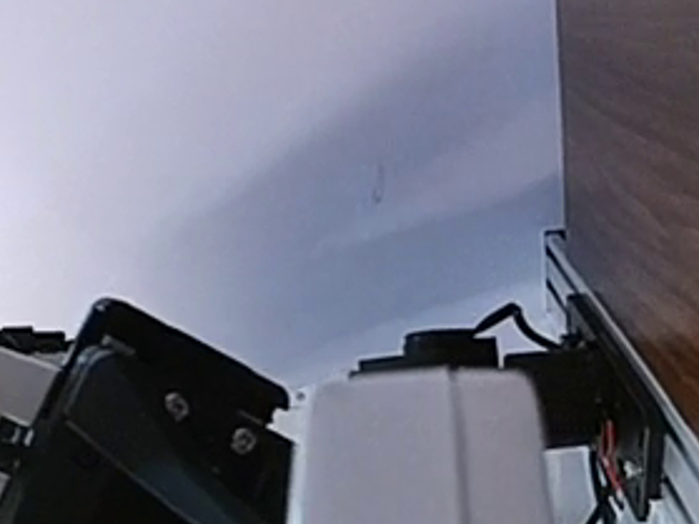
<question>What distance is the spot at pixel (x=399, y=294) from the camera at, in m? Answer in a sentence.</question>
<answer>The depth of the spot at pixel (x=399, y=294) is 0.707 m.</answer>
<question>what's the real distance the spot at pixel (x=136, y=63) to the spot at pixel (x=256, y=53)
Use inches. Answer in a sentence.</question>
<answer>The Euclidean distance from the spot at pixel (x=136, y=63) to the spot at pixel (x=256, y=53) measures 3.9 in.</answer>
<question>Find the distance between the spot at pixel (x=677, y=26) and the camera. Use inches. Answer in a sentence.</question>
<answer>Looking through the camera, the spot at pixel (x=677, y=26) is about 13.7 in away.</answer>
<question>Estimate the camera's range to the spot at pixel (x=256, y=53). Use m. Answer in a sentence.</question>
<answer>The camera sees the spot at pixel (x=256, y=53) at a depth of 0.654 m.</answer>
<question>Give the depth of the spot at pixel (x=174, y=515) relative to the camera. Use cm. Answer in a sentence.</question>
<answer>The range from the camera to the spot at pixel (x=174, y=515) is 22.1 cm.</answer>
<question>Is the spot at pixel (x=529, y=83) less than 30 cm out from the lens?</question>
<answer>no</answer>
